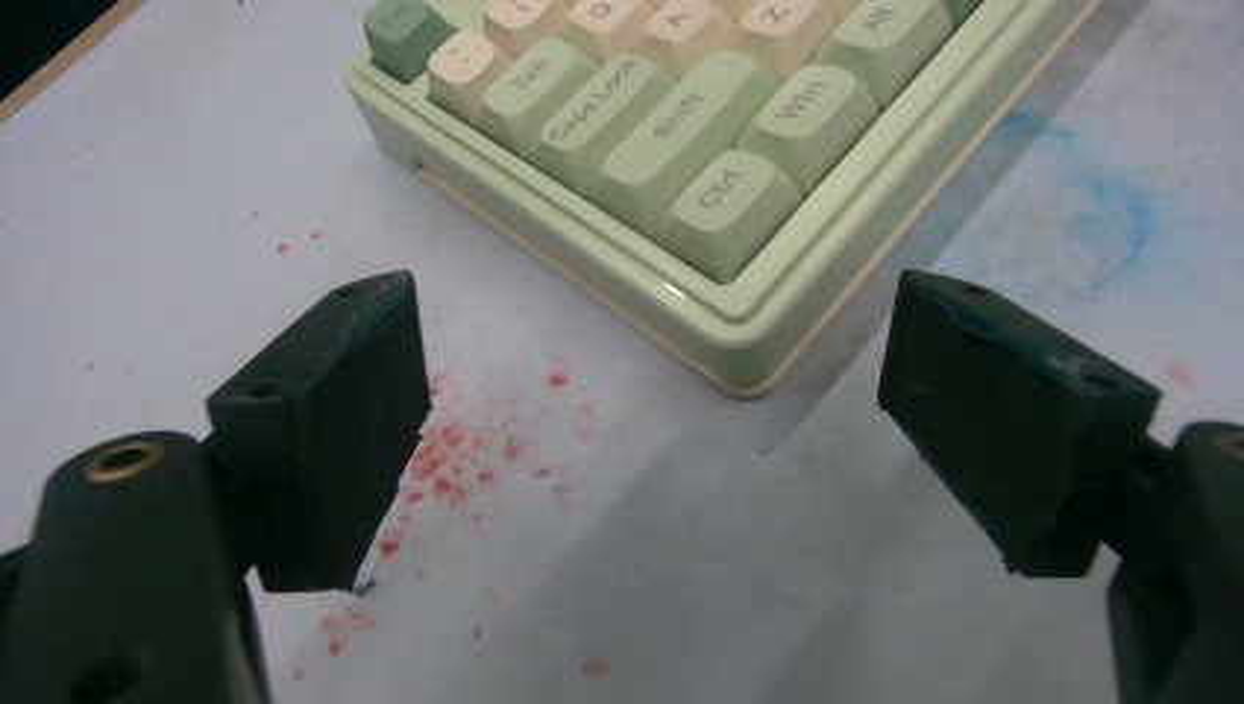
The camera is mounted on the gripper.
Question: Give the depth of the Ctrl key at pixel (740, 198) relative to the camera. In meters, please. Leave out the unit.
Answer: 0.111

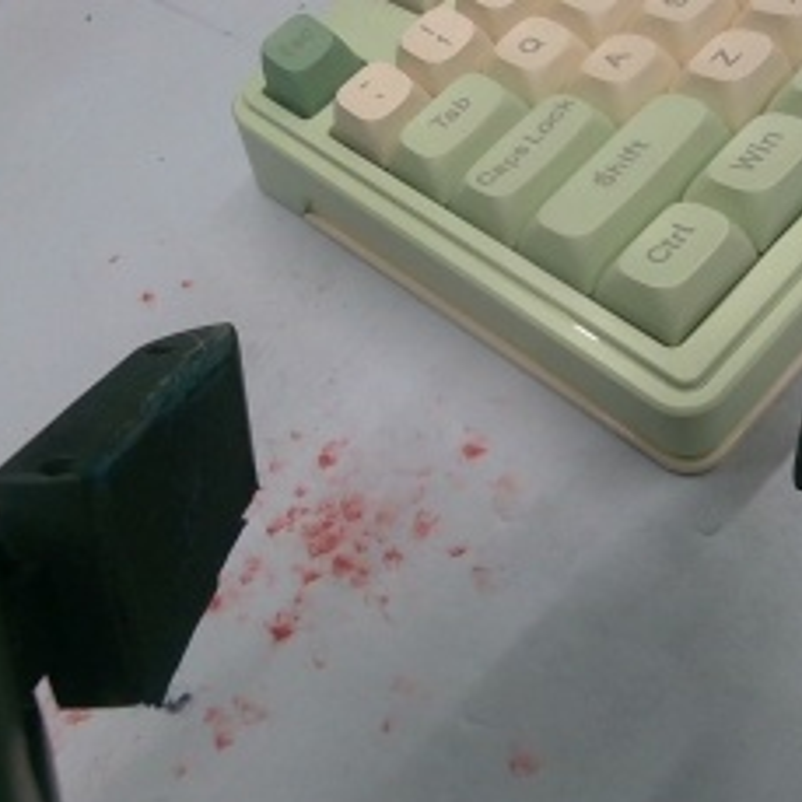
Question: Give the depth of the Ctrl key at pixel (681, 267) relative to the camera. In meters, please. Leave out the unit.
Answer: 0.122

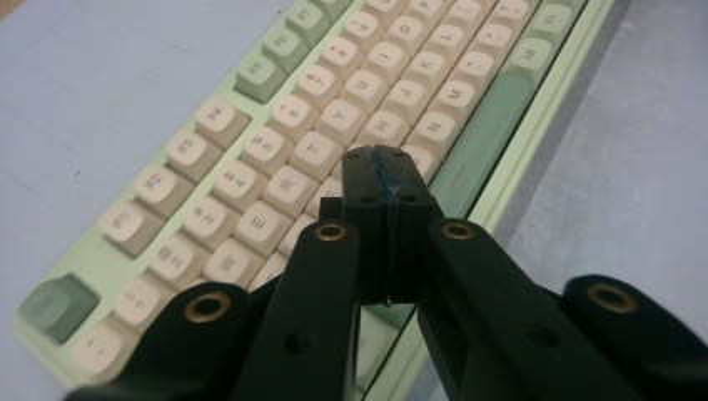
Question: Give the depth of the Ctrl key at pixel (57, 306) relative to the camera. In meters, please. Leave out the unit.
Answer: 0.130

